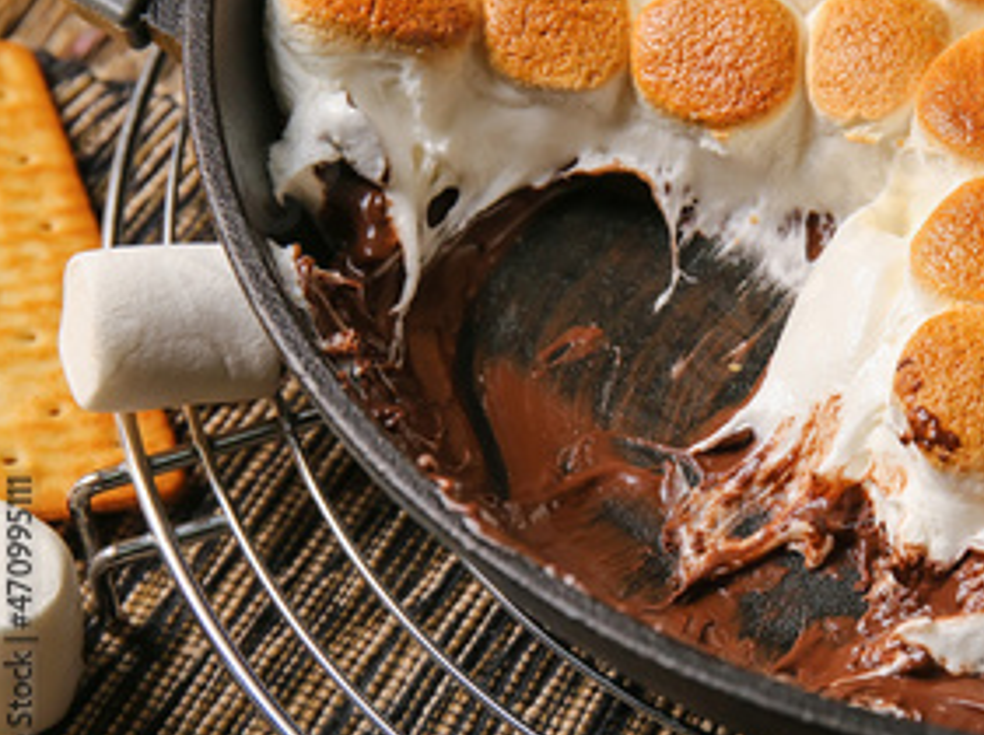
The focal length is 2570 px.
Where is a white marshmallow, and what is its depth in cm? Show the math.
Location: (162, 330)
Endpoints: (64, 313), (281, 358)
Size in pixels = √((281 − 64)² + (358 − 313)²) = 222 px
True size ≈ 2.9 cm
Depth = focal length × true size / size in pixels = 2570 × 2.9 / 222 = 33.6 cm
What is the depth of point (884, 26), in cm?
34.0
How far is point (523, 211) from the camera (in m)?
0.36
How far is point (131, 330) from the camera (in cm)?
33.5
